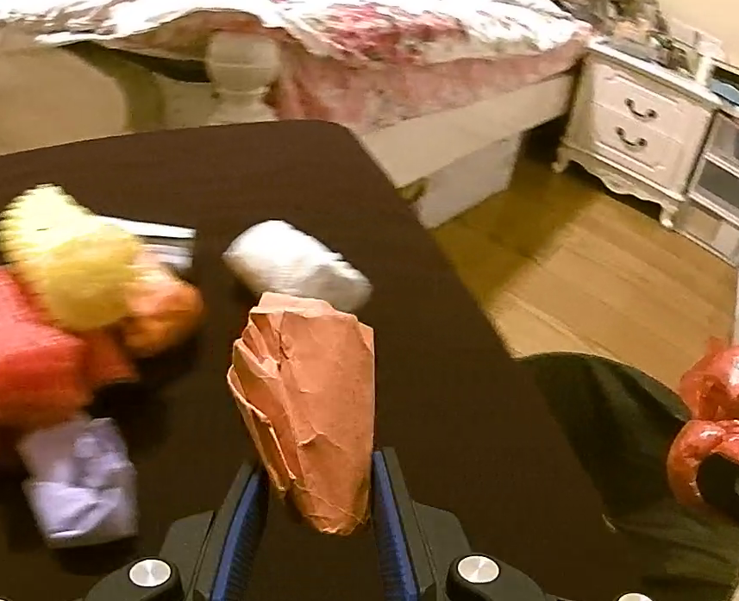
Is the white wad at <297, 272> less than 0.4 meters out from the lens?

yes

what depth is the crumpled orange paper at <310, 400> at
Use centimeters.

Close to 11 centimeters.

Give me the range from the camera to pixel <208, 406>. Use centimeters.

Its depth is about 20 centimeters.

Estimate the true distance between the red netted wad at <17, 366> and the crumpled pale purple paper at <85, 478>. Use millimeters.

Just about 43 millimeters.

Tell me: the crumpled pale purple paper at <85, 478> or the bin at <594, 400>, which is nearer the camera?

Pretty sure it's the crumpled pale purple paper.

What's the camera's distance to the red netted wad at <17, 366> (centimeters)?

The camera is 14 centimeters from the red netted wad at <17, 366>.

